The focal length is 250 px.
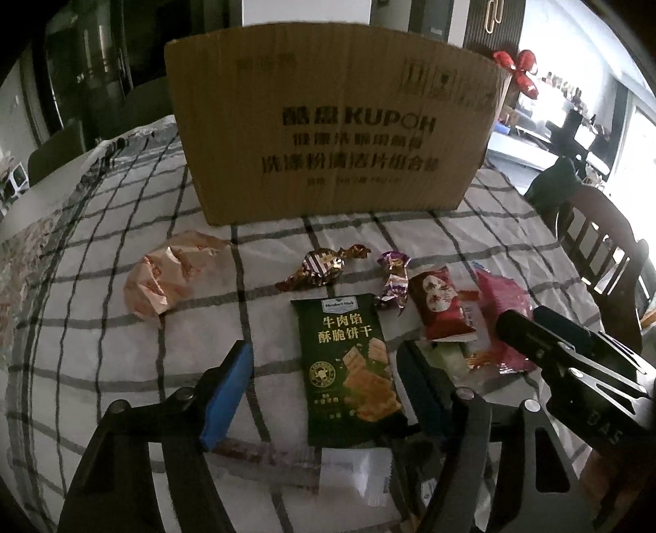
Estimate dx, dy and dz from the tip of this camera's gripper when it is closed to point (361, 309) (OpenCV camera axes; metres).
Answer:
(0.021, -0.017, 0.012)

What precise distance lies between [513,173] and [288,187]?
280.8 cm

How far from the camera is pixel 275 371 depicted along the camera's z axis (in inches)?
5.12

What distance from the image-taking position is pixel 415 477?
9.1cm

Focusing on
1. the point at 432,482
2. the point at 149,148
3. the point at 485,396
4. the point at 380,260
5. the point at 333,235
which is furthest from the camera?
the point at 149,148

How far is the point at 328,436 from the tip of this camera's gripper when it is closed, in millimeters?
49

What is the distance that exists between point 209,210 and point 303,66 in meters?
0.122

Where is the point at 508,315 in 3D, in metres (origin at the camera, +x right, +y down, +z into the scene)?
(0.102, 0.020, 0.113)

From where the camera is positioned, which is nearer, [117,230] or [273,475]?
[273,475]

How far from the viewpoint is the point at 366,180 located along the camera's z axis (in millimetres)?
175

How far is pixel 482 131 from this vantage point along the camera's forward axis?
5.53 inches

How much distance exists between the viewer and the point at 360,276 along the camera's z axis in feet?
0.555

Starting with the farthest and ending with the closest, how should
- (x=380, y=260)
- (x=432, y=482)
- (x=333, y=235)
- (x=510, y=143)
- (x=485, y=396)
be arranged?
(x=510, y=143) > (x=333, y=235) > (x=380, y=260) > (x=485, y=396) > (x=432, y=482)

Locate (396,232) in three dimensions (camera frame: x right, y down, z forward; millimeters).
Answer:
(58, -38, 196)

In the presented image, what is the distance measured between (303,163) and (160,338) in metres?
0.149

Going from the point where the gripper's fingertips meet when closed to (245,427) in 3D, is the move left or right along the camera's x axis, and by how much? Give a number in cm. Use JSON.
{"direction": "left", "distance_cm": 4.1}

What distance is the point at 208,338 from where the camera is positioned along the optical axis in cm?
13.8

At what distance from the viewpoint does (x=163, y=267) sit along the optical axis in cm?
12.6

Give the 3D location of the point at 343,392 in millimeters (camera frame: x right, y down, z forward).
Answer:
(9, 57, 117)

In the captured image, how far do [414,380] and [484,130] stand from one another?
184mm

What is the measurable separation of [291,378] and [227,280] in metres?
0.079

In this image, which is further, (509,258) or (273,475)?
(509,258)

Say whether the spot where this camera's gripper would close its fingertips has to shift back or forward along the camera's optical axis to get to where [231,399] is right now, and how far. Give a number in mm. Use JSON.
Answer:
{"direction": "back", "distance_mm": 49}

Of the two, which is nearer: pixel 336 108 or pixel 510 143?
pixel 336 108

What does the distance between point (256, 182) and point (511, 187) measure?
1.073ft

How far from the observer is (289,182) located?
16.6cm

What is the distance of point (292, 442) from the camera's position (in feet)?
0.354
